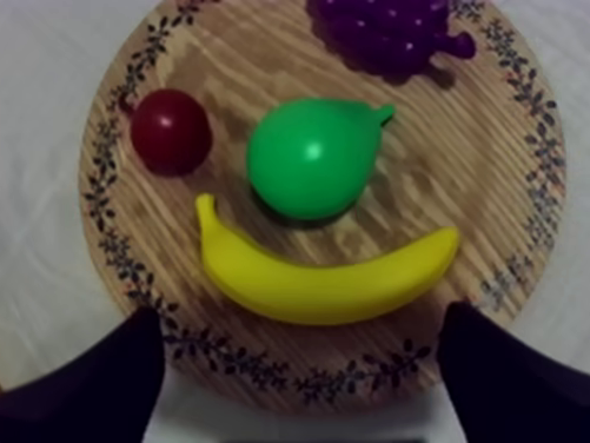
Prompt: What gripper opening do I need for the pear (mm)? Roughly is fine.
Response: 68 mm

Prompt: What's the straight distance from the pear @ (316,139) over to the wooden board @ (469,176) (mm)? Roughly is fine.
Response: 111 mm

